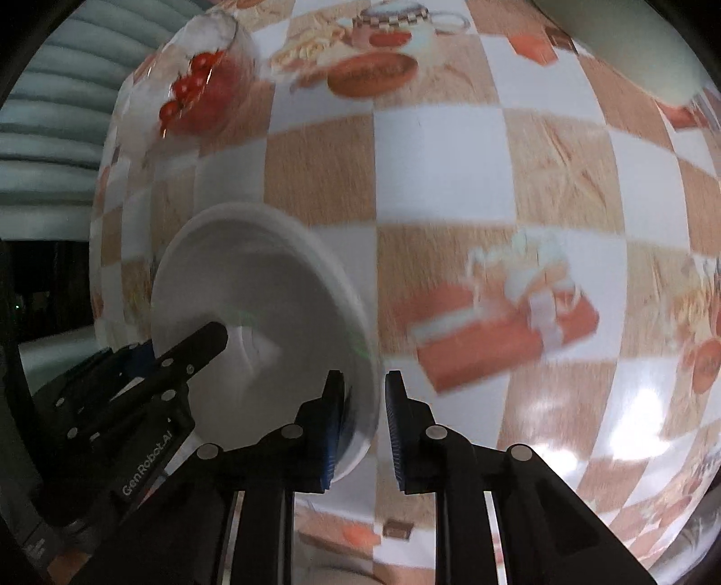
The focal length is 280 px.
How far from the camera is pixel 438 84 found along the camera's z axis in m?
0.108

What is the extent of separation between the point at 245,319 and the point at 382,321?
0.247ft

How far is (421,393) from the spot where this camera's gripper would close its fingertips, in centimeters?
2.9

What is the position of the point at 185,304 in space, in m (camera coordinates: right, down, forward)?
(-0.093, 0.001, 0.125)

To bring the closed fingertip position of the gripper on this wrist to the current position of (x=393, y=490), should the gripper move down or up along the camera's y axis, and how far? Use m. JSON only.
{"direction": "down", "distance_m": 0.078}

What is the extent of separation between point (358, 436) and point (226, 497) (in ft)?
0.176

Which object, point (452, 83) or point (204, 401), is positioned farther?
point (204, 401)

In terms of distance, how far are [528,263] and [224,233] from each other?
0.139 metres

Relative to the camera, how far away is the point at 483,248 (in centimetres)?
11.4

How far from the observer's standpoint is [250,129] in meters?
0.141

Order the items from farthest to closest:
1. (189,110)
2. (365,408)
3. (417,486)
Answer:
(189,110) > (365,408) > (417,486)

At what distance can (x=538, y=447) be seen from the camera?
0.370 ft

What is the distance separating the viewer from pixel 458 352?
0.400ft

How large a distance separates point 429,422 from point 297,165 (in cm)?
13.7

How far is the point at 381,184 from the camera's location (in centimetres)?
12.3

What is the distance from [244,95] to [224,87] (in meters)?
0.016

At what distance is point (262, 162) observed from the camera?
0.140 meters

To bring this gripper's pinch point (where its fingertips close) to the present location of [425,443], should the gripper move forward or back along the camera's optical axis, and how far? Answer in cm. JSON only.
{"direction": "back", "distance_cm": 5.8}

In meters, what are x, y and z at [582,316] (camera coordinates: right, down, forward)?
(0.107, 0.007, 0.102)

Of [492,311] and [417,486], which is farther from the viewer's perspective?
[492,311]

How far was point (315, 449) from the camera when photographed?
0.071 meters

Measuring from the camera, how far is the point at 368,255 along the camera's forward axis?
0.423ft

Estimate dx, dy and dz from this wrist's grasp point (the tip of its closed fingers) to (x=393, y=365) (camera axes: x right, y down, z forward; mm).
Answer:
(15, -6, 2)

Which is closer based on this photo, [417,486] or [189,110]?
[417,486]

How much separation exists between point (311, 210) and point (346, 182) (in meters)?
0.023

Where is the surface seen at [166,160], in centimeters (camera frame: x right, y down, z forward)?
(-16.4, -12.0, 16.7)

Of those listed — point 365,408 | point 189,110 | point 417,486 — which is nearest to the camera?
point 417,486
